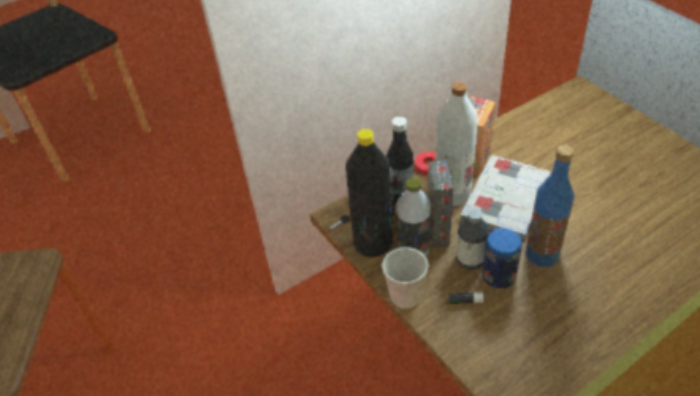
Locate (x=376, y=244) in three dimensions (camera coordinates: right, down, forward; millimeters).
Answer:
(59, 100, 1366)

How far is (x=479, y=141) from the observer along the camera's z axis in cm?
147.3

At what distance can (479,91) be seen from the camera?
2148 millimetres

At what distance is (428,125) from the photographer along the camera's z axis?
210.2 cm

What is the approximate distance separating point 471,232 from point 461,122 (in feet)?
0.759

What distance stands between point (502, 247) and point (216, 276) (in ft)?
4.191

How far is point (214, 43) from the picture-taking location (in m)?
1.499

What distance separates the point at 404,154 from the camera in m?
1.393

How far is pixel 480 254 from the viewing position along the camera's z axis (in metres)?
1.316

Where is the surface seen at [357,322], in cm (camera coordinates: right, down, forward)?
(2.8, 40.1, 206.7)

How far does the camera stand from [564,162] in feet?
3.784

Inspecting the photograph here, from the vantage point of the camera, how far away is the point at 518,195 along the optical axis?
1465mm

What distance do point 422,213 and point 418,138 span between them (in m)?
0.868

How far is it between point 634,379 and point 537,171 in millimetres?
625

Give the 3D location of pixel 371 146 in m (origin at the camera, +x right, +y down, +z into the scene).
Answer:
(0.043, -0.098, 1.213)

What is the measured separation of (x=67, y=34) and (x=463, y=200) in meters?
1.813

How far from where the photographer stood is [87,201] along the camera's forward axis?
8.396ft

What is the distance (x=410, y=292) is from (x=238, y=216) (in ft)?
4.336
